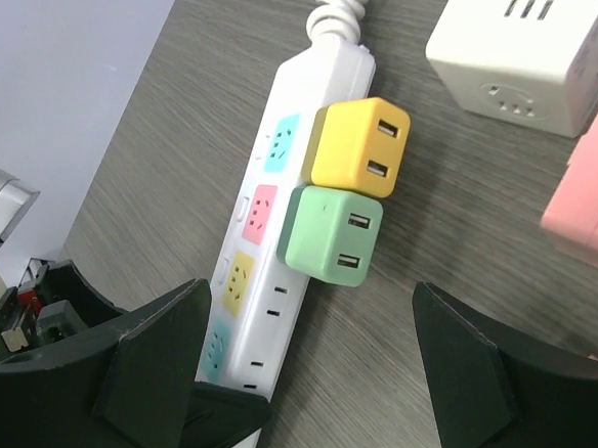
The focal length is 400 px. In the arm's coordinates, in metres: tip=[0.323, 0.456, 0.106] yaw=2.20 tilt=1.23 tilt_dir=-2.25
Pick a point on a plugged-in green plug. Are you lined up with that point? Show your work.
Plugged-in green plug: pixel (331, 247)
Going straight down, the gripper lands at: (405, 313)
Gap right in the picture ≈ -0.003 m
Gap up in the picture ≈ 0.022 m
Picture right, in the arm's axes = (cos(yaw), sin(yaw)) = (cos(2.20), sin(2.20)) = (-0.589, 0.808)
Picture up, in the arm's axes = (-sin(yaw), cos(yaw)) = (-0.808, -0.589)
Move = gap right * picture right + gap up * picture up = -0.003 * (-0.589, 0.808) + 0.022 * (-0.808, -0.589) = (-0.016, -0.015) m
Target = tip + move = (0.323, 0.456) + (-0.016, -0.015) = (0.307, 0.441) m
Length of the move = sqrt((-0.016)^2 + (-0.015)^2) = 0.022 m
Lined up (within 0.02 m)? 0.022 >= 0.02, so no
